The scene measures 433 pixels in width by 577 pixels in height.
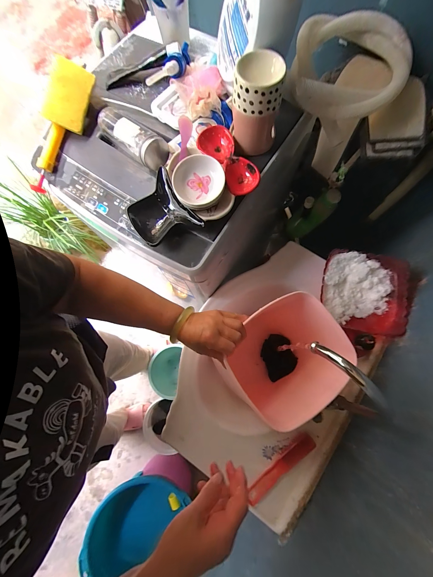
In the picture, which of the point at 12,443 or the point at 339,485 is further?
the point at 339,485

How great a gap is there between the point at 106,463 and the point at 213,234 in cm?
127.3

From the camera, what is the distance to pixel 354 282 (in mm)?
603

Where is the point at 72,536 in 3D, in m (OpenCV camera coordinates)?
(-0.655, 1.130, 1.088)

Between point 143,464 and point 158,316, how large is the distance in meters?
1.110

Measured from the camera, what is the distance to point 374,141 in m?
0.501

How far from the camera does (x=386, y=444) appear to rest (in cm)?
41.9

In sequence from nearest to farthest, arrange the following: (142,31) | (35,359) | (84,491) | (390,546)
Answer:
(35,359) → (390,546) → (142,31) → (84,491)

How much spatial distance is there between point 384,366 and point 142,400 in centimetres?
107.8

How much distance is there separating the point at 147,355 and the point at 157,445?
37.9 cm

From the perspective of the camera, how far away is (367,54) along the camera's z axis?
51.7 cm

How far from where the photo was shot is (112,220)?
476mm

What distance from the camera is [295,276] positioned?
64.3 centimetres

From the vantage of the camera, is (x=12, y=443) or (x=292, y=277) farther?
(x=292, y=277)

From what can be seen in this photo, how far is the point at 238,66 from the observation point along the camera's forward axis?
35.1 cm

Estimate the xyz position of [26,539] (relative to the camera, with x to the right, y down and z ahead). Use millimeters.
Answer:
(-174, 229, 218)

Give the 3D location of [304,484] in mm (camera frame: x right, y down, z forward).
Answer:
(192, 426, 519)

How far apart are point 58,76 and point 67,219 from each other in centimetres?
101.2

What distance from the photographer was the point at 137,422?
1.151 m

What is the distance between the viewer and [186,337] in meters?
0.404

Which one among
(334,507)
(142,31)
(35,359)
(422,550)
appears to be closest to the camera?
(35,359)

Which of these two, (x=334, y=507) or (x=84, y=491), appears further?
(x=84, y=491)

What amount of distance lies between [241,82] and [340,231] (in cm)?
81.6
